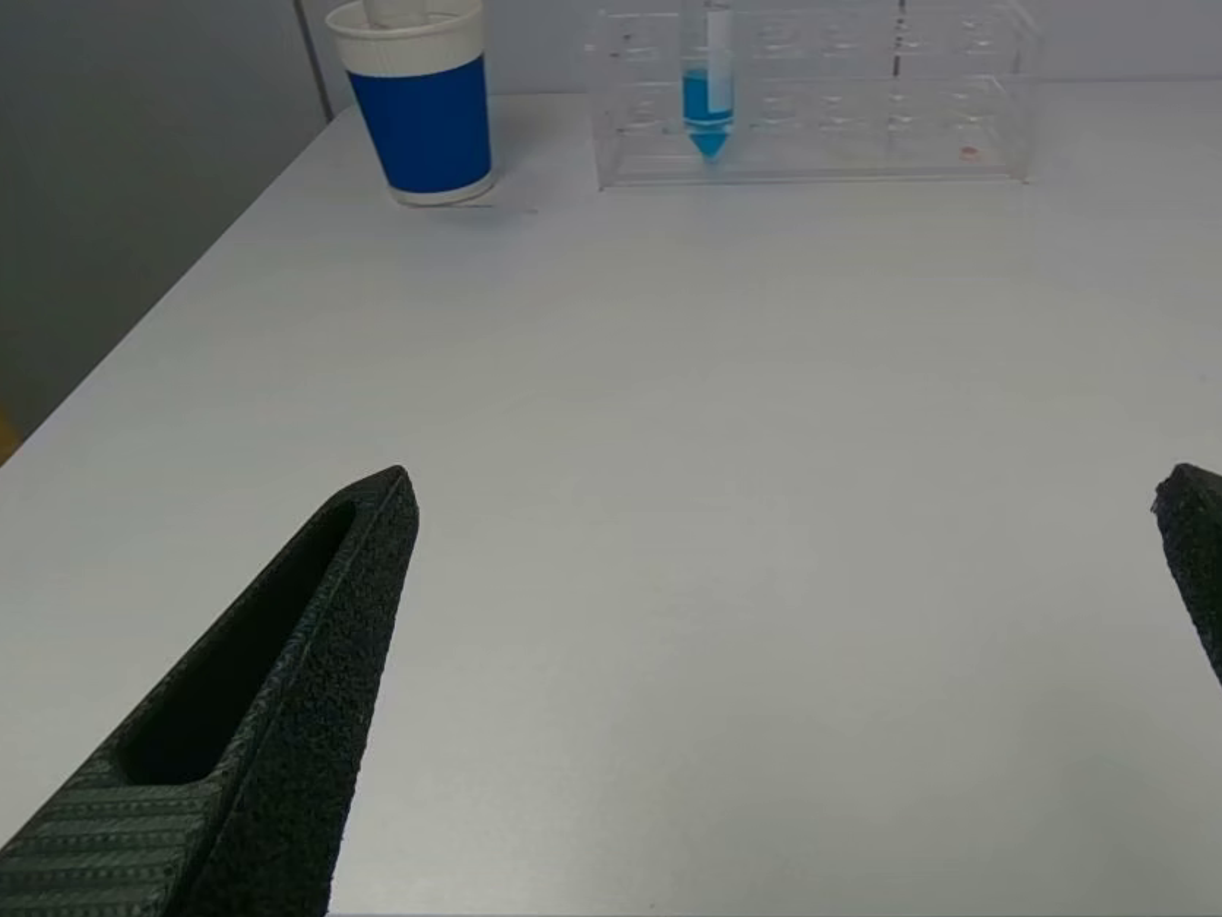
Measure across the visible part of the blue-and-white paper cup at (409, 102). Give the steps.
True span ≈ 6.5 cm
Edges: (360, 106), (487, 97)
Span in pixels = √((487 − 360)² + (106 − 97)²) = 127 px
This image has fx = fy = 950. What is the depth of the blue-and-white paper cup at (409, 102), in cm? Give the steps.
Depth = focal length × true span / span in pixels = 950 × 6.5 / 127 = 48.6 cm
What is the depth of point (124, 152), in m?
0.74
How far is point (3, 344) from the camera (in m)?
0.87
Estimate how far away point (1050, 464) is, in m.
0.33
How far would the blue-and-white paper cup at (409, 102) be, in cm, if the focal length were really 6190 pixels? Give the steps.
Depth = focal length × true span / span in pixels = 6190 × 6.5 / 127 = 316.8 cm
